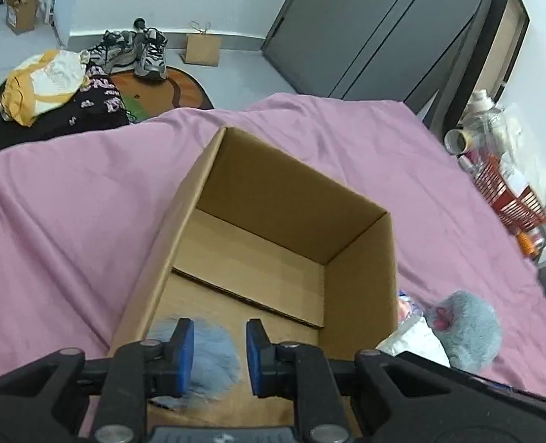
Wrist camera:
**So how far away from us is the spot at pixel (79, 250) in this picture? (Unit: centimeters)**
It's roughly 23.2 cm from the lens.

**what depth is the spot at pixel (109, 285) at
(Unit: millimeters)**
Roughly 231 mm.

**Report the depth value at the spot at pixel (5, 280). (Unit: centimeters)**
19.7 cm from the camera.

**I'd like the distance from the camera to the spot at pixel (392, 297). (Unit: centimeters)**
Somewhere near 23.5 cm.

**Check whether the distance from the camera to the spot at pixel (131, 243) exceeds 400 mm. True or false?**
False.

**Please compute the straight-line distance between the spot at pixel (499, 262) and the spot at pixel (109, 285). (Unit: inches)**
Looks like 22.5 in.

